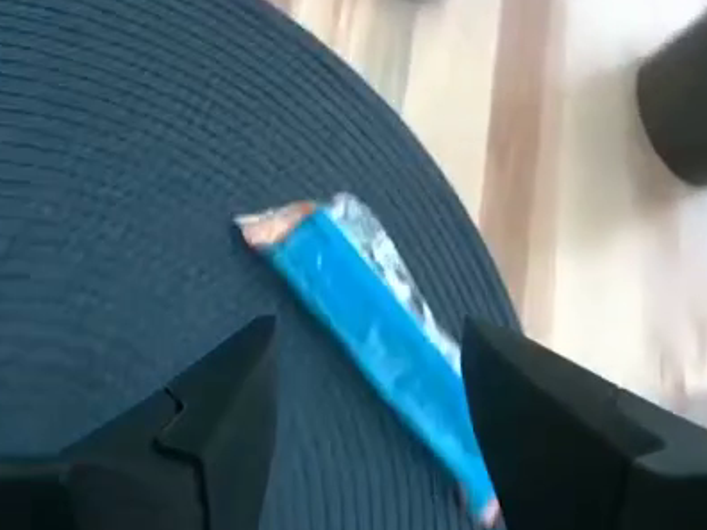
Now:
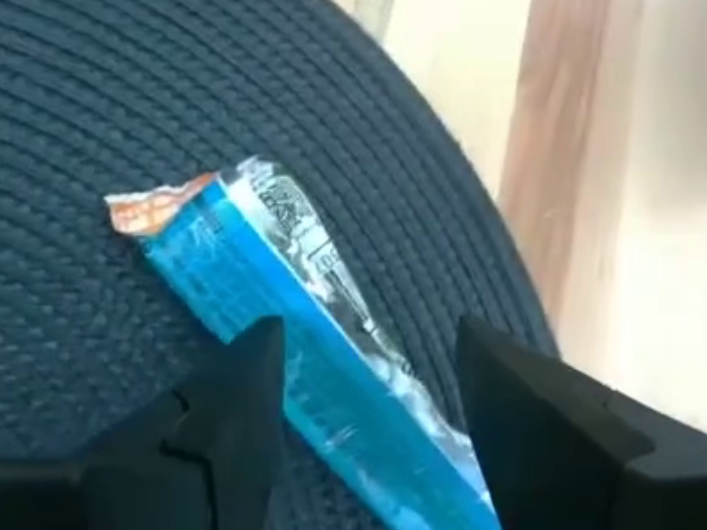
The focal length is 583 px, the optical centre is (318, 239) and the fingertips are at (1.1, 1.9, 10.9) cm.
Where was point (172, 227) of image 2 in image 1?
[289, 238]
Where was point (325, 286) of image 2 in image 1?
[391, 276]
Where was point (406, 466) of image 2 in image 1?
[439, 399]
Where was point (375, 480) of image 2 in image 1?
[418, 410]
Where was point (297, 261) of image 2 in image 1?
[377, 262]
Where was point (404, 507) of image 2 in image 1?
[444, 432]
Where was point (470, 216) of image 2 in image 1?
[464, 238]
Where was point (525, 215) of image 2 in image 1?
[497, 240]
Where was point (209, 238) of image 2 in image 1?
[316, 246]
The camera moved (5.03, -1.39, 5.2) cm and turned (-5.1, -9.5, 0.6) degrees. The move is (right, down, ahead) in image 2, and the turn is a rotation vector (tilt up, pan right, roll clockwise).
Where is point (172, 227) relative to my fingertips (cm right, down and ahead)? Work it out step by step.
In image 1: (289, 238)
Lens distortion: small
Without the rotation = (289, 238) rotated by (5.1, 9.5, -0.6) degrees = (386, 185)
Shift in x = 386 - 172 = 214 px
Pixels from centre = 386 - 318 = 68 px
Depth = (focal length * move right - pixels from centre * move ahead) / shift = (583 * 5.03 - 68 * 5.2) / 214 = (2932.49 - 353.6) / 214 = 2578.89 / 214 = 12.1 cm
Right of the camera = (x - centre x) * depth / focal length = (172 - 318) * 12.1 / 583 = -3.0 cm
Down from the camera = (y - centre y) * depth / focal length = (227 - 239) * 12.1 / 583 = -0.2 cm
From the fingertips = (right, down, depth) - fingertips = (-3.0, -0.2, 12.1) - (1.1, 1.9, 10.9) = (-4.1, -2.1, 1.2) cm
Would the fingertips close on that exact spot? no
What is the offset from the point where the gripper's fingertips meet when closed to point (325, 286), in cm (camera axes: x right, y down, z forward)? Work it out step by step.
In image 1: (391, 276)
Lens distortion: small
Without the rotation = (391, 276) rotated by (5.1, 9.5, -0.6) degrees = (492, 223)
Shift in x = 492 - 325 = 167 px
Pixels from centre = 492 - 318 = 174 px
Depth = (focal length * move right - pixels from centre * move ahead) / shift = (583 * 5.03 - 174 * 5.2) / 167 = (2932.49 - 904.8) / 167 = 2027.69 / 167 = 12.1 cm
Right of the camera = (x - centre x) * depth / focal length = (325 - 318) * 12.1 / 583 = 0.1 cm
Down from the camera = (y - centre y) * depth / focal length = (286 - 239) * 12.1 / 583 = 1.0 cm
From the fingertips = (right, down, depth) - fingertips = (0.1, 1.0, 12.1) - (1.1, 1.9, 10.9) = (-1.0, -0.9, 1.2) cm
Would the fingertips close on that exact spot? maybe
